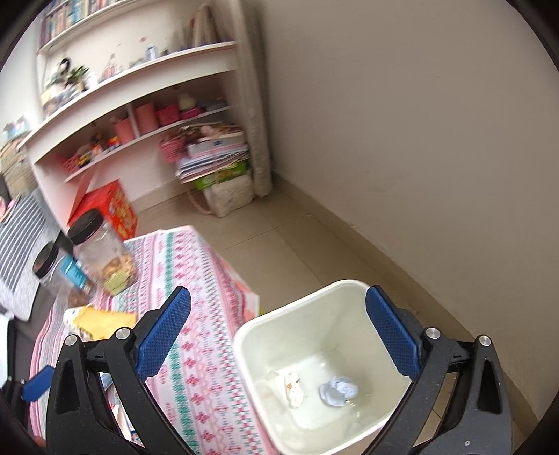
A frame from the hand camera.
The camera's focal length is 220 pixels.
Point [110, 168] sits ninety-two centimetres from the camera.
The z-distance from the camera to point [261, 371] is thirty-six centimetres.
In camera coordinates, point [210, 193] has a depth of ninety-three centimetres.
